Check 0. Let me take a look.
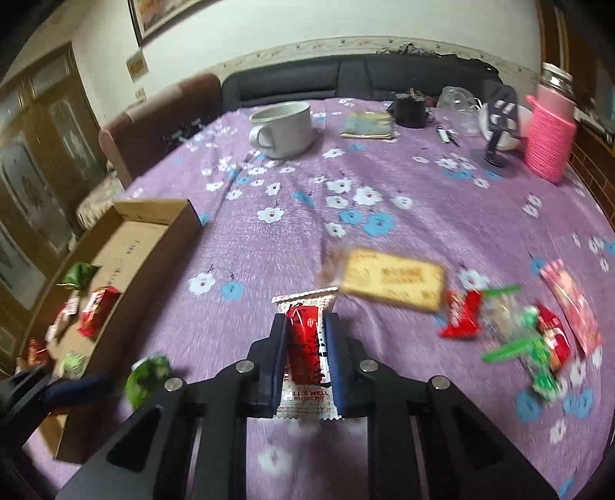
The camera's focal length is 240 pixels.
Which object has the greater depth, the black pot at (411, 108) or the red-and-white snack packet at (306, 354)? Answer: black pot
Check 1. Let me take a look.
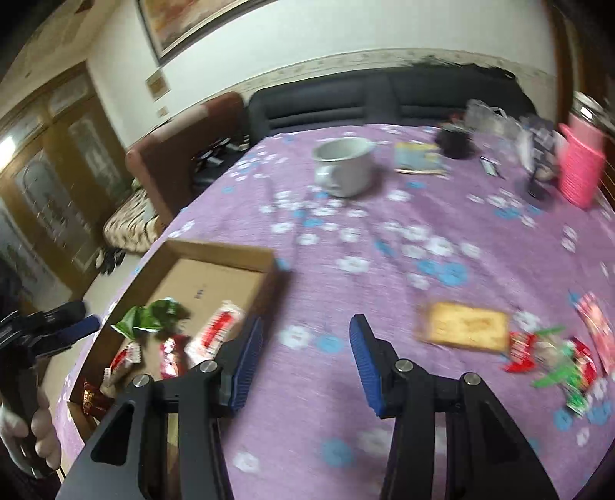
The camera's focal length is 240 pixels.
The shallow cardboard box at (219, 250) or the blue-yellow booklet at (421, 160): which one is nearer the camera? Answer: shallow cardboard box
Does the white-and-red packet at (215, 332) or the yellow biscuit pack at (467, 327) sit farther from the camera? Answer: white-and-red packet
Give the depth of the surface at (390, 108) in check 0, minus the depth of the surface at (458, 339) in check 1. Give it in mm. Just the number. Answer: 210
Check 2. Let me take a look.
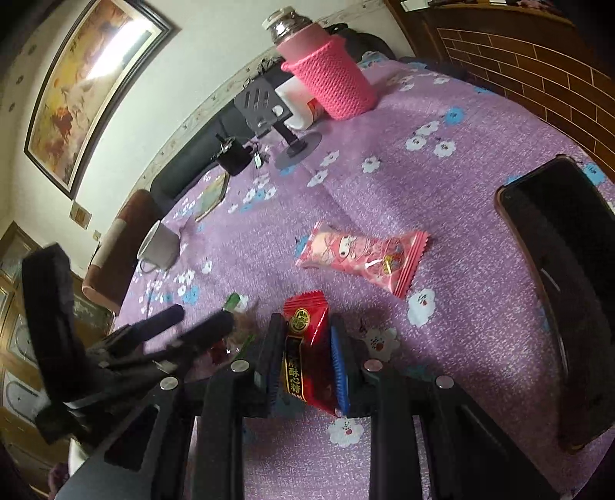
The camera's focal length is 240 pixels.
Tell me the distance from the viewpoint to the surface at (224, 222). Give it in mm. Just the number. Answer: 334
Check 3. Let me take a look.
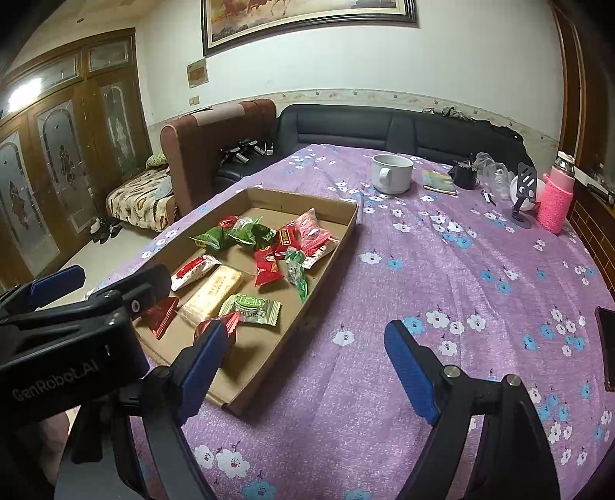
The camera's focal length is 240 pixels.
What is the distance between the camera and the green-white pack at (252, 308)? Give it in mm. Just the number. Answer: 217
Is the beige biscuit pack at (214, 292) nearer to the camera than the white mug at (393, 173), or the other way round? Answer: beige biscuit pack
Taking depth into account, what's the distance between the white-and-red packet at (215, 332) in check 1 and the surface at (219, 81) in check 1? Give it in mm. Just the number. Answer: 2071
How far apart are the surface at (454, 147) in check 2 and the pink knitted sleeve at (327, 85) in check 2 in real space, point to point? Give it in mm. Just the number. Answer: 186
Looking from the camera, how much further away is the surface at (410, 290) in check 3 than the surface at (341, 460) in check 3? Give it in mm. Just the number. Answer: 127
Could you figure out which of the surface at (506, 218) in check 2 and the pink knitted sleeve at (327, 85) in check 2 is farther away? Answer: pink knitted sleeve at (327, 85) in check 2
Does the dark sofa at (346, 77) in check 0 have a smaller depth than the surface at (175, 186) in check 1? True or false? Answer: True.
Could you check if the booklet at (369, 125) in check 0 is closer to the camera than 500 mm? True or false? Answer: True.
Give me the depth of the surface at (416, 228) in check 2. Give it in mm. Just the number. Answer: 145
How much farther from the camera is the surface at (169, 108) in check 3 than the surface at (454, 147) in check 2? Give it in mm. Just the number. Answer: 1971
